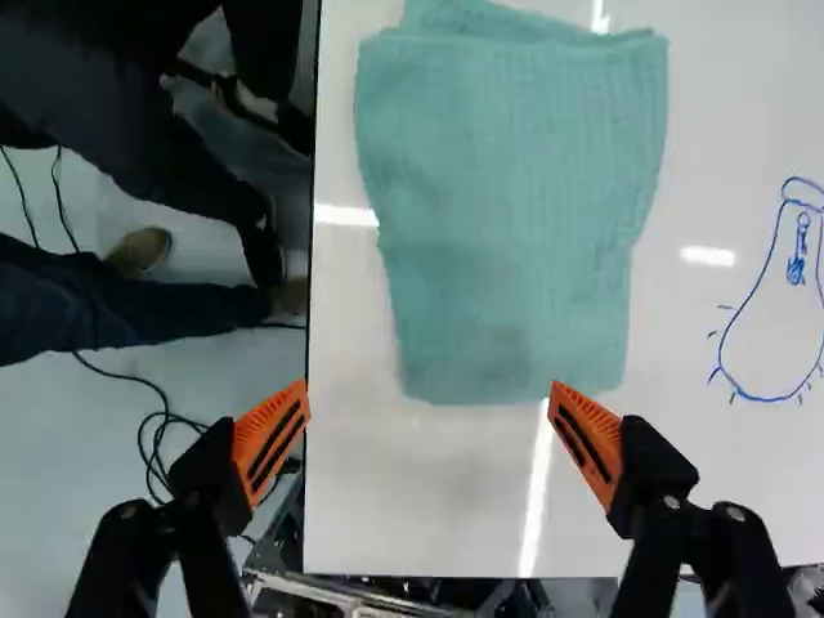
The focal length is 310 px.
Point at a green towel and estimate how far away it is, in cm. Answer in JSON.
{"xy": [510, 128], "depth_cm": 18.3}
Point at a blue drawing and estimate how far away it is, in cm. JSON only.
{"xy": [770, 348], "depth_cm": 22.5}
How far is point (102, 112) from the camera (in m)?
0.367
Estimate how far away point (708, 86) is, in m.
0.203
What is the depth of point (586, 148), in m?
0.188
